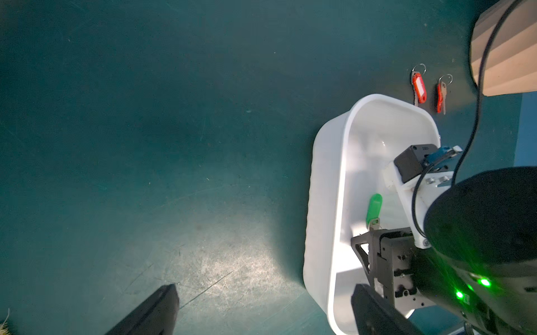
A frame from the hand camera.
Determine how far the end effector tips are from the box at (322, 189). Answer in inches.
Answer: about 5.2 inches
